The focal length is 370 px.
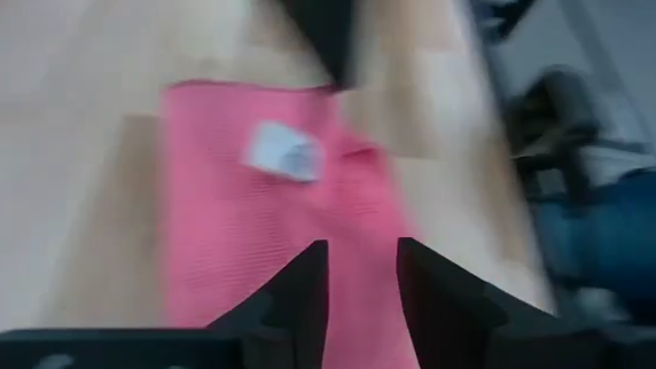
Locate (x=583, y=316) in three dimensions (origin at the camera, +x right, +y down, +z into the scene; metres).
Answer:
(0.141, 0.073, 0.203)

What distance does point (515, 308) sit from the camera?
63mm

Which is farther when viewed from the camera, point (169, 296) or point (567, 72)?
point (567, 72)

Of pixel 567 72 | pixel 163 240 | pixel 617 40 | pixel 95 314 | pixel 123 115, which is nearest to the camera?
pixel 95 314

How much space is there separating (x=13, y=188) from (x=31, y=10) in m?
0.126

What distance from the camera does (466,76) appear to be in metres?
0.291

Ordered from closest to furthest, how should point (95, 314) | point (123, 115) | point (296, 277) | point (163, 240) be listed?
point (296, 277) < point (95, 314) < point (163, 240) < point (123, 115)

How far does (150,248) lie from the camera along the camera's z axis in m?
0.166

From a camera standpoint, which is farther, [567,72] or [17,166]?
[567,72]

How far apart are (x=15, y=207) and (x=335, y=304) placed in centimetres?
14.8

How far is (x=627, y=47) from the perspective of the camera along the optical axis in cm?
203.6

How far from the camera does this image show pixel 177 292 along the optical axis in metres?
0.151

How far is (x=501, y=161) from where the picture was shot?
25.1 centimetres

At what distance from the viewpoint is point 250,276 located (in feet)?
0.523

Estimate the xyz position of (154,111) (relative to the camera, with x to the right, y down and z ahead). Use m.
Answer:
(-0.096, -0.040, 0.205)

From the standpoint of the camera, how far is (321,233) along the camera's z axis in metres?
0.180

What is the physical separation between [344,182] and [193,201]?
78 mm

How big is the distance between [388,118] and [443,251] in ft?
0.308

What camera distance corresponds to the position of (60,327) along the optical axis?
5.61 inches

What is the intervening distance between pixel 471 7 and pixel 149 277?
350 mm

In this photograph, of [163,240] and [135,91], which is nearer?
[163,240]

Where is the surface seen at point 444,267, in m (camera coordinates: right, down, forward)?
(0.026, 0.019, 0.084)

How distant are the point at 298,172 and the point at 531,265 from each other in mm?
144
